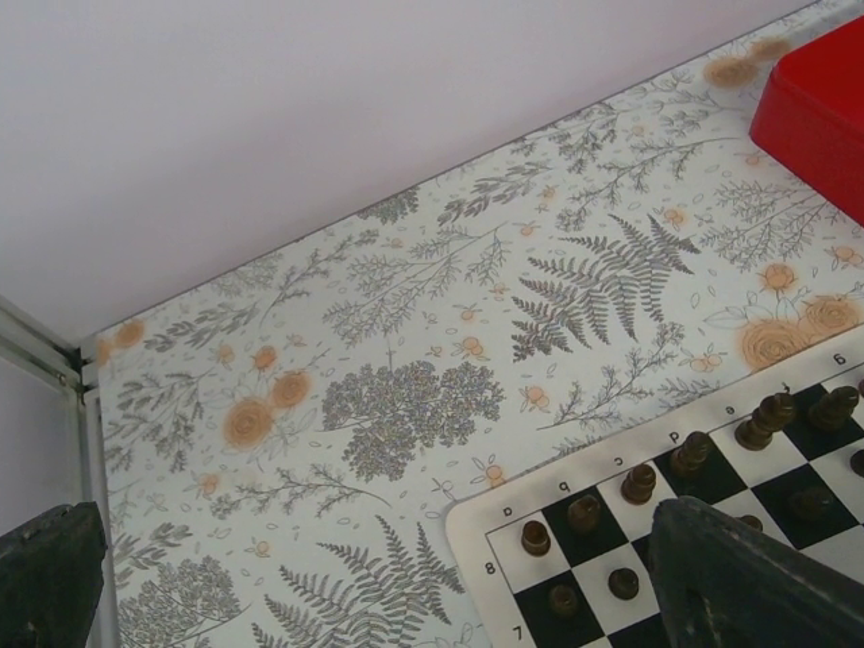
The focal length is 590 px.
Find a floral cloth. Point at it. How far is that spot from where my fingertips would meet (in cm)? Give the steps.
Where the fingertips would meet: pixel (374, 533), depth ≈ 9.5 cm
Floral cloth: pixel (616, 263), depth ≈ 42.9 cm
Forward = object depth - fingertip depth = 42.9 - 9.5 = 33.4 cm
Right of the fingertips ≈ 18.5 cm
Down from the fingertips ≈ -7.7 cm
Straight-line distance = √(forward² + right² + down²) = √(33.4² + 18.5² + (-7.7)²) = 38.9 cm
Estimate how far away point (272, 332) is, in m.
0.480
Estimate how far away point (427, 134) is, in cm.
50.0
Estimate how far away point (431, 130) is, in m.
0.498
